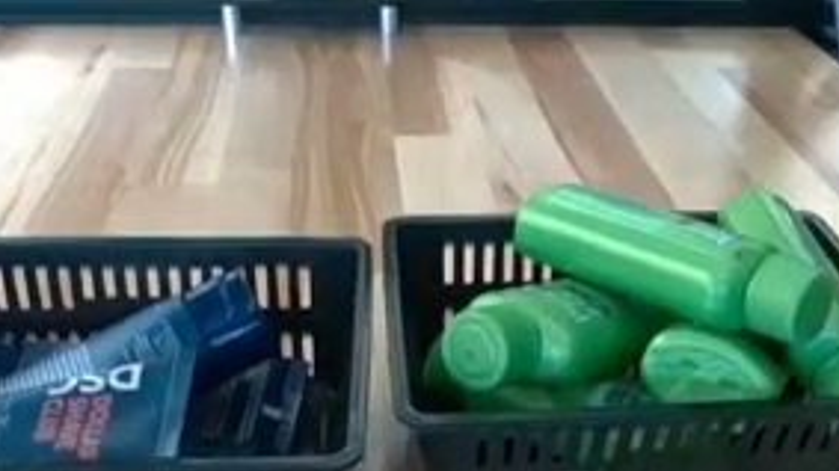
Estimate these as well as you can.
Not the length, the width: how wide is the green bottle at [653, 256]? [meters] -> 0.028 meters.
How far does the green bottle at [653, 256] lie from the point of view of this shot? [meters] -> 0.280 meters.
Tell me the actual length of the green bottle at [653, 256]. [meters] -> 0.100 meters.
